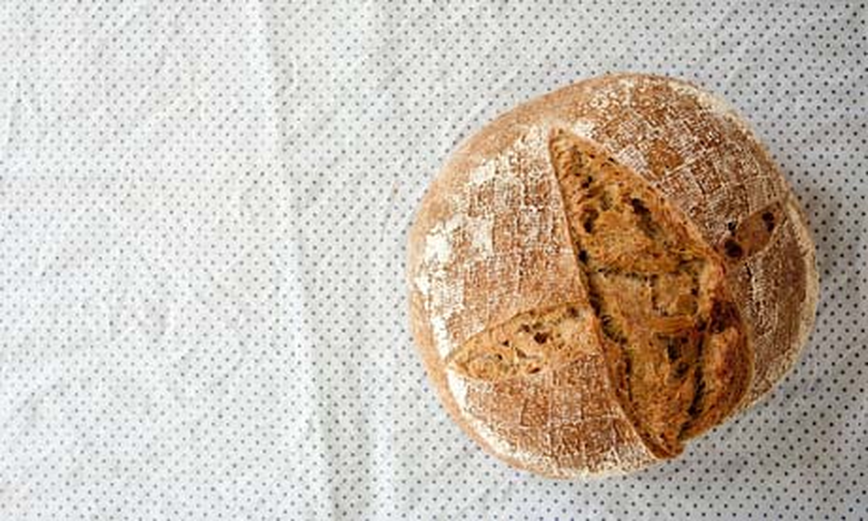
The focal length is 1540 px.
Of the two, the point at (285, 261) and the point at (744, 353), the one nearest the camera is the point at (744, 353).
Seen from the camera, the round bread loaf seen at (608, 274) lies at a depth of 776 millimeters.
By my estimate, the point at (604, 140) is 784 millimeters from the camera.
From the lens, the point at (685, 206) is about 771 millimeters away.
Between the round bread loaf seen at (608, 274) and the point at (685, 206), the distance is 51 millimeters.
A string stretched from the point at (744, 353) to the point at (285, 261) would measure 313 millimeters.
